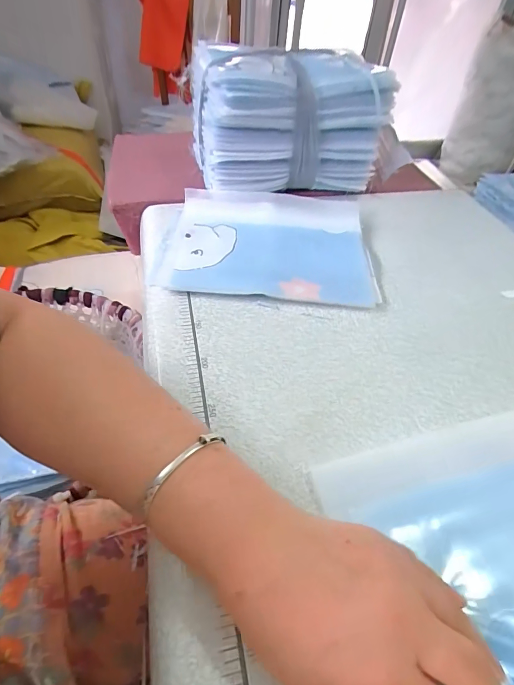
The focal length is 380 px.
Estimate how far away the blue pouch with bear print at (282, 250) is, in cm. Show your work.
Endpoints: (155, 277), (381, 298)
Real size ≈ 27.1 cm
Size in the image = √((381 − 155)² + (298 − 277)²) = 227 px
Distance from the camera = focal length × real size / size in the image = 380 × 27.1 / 227 = 45.4 cm
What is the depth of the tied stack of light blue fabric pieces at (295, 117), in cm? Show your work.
Endpoints: (193, 117), (392, 117)
Real size ≈ 27.8 cm
Size in the image = 392 − 193 = 199 px
Distance from the camera = focal length × real size / size in the image = 380 × 27.8 / 199 = 53.1 cm
